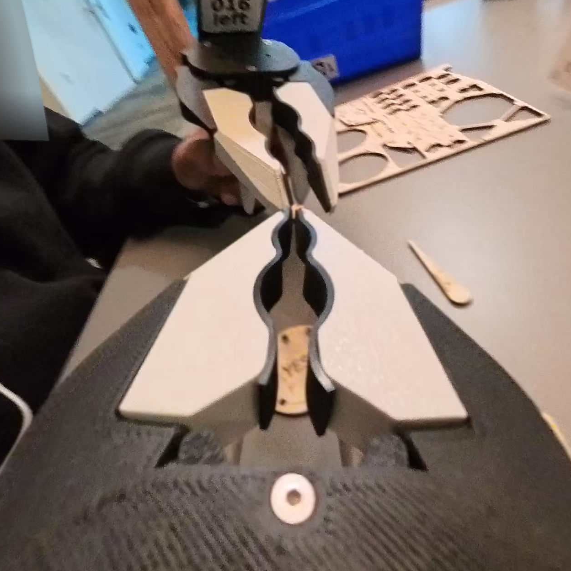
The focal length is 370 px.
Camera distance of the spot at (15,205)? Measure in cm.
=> 29.1 centimetres
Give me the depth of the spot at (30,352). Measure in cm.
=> 26.0 centimetres
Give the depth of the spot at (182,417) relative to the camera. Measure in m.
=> 0.067 metres
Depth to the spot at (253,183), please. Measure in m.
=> 0.174 metres
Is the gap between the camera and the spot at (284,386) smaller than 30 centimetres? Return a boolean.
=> True
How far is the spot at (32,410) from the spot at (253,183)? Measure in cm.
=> 21.4 centimetres
